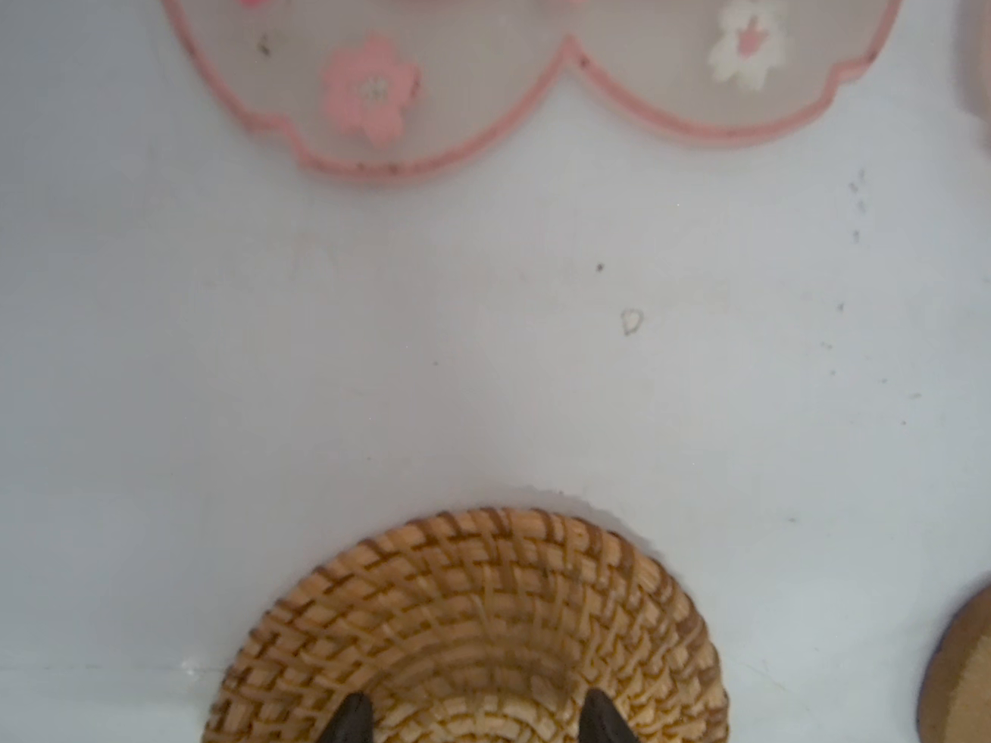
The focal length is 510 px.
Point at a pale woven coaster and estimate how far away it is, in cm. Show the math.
Location: (482, 613)
Endpoints: (214, 704), (727, 704)
Apparent size = 727 - 214 = 513 px
Physical size ≈ 10.4 cm
Distance from the camera = focal length · physical size / apparent size = 510 · 10.4 / 513 = 10.3 cm
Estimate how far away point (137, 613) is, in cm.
9.3
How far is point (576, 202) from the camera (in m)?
0.088
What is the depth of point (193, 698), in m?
0.097
